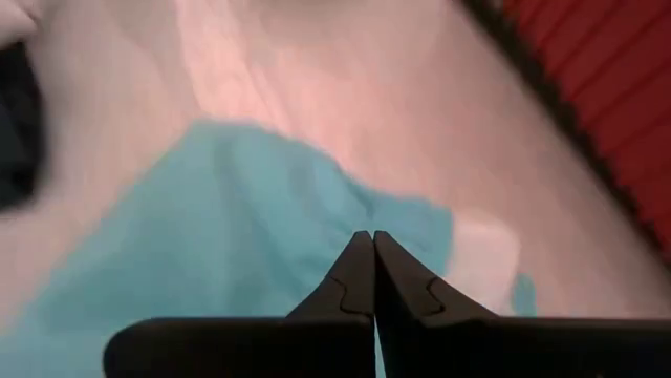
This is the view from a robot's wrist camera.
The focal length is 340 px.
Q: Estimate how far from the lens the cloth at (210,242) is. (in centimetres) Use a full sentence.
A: The depth of the cloth at (210,242) is 24.2 cm.
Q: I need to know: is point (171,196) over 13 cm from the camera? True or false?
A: true
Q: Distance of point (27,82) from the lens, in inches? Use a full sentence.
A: The depth of point (27,82) is 10.0 in.
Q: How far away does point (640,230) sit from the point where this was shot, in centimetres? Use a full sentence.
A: Along the camera's viewing axis, point (640,230) is 30.2 cm out.
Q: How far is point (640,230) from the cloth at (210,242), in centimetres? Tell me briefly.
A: Straight-line distance, point (640,230) to the cloth at (210,242): 36.8 cm.
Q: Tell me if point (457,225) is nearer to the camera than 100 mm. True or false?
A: false
